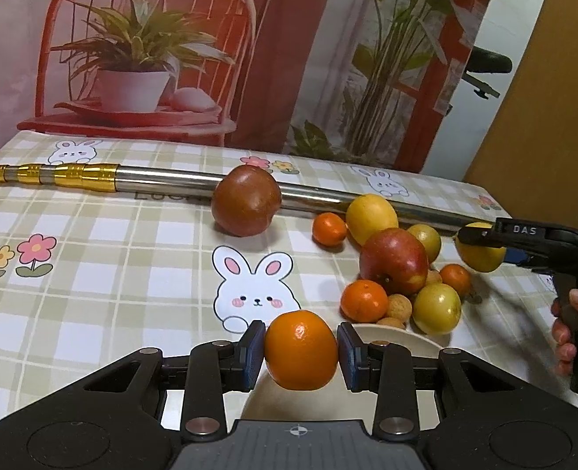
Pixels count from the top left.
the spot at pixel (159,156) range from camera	39 cm.
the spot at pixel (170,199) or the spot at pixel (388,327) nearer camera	The spot at pixel (388,327).
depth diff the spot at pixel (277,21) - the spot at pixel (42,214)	24 cm.
